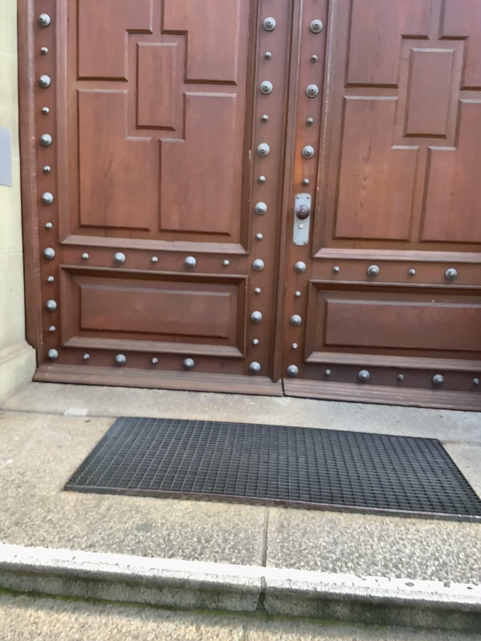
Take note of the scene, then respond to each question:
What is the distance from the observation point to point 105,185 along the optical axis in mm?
2994

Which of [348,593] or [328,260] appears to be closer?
[348,593]

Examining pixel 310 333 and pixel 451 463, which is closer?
pixel 451 463

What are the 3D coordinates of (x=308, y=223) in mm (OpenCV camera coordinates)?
(376, -497, 2957)

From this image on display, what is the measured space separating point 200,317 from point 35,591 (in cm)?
170

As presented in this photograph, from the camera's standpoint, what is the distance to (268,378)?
3.11m

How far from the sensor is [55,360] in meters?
3.22

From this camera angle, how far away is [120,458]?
2.21 metres

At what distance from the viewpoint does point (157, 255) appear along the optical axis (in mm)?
3043

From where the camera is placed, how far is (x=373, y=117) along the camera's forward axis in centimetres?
284

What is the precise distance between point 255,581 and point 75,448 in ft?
3.47

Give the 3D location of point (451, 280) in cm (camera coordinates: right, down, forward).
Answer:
(115, -18, 294)

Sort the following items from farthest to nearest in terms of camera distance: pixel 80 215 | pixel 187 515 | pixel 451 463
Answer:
pixel 80 215 → pixel 451 463 → pixel 187 515

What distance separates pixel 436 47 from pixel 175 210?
158 cm

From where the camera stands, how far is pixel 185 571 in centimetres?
159

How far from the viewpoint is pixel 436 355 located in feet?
9.90

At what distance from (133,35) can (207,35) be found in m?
0.40

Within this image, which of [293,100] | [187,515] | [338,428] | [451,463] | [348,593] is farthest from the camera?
[293,100]

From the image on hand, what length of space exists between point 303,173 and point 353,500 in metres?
1.72

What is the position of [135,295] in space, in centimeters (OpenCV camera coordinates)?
(-60, -10, 310)

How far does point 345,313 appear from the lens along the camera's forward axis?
3.03m

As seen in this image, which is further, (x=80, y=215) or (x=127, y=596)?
(x=80, y=215)

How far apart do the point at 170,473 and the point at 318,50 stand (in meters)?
2.21
